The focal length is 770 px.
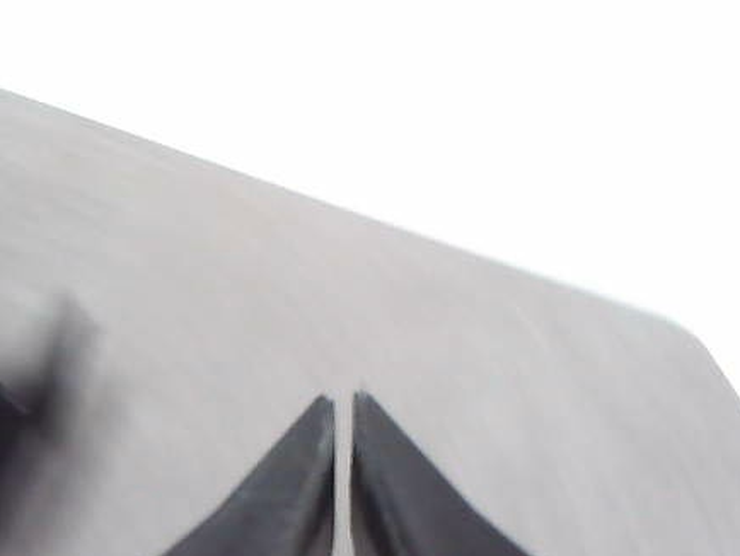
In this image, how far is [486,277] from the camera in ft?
2.249

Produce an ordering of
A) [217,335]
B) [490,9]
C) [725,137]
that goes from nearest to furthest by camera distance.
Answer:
[217,335], [490,9], [725,137]

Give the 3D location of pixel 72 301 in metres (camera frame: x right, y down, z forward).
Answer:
(-0.177, 0.014, 0.454)

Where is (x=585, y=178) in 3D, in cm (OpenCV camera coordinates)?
(19.6, -9.1, 70.5)

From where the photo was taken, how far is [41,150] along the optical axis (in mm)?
584

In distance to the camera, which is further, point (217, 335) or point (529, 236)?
point (529, 236)

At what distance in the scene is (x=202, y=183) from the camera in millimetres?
637

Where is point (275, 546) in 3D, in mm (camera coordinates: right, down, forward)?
(-10, 27, 80)

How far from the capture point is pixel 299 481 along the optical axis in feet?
0.304

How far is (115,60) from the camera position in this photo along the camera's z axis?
0.653m

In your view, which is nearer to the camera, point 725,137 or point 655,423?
point 655,423

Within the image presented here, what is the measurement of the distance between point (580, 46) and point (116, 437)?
49.4 cm

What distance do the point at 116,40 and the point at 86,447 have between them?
15.91 inches

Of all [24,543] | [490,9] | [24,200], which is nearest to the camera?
[24,543]

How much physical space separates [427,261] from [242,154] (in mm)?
196

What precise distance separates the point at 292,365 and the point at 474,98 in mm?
321

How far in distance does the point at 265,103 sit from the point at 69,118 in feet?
0.556

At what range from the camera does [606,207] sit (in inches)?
28.23

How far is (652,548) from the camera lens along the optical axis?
0.451 m

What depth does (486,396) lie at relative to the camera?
51.9cm

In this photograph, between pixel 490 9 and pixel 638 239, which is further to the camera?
pixel 638 239

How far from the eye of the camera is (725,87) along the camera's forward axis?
0.668 m

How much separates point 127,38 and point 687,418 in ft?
1.781
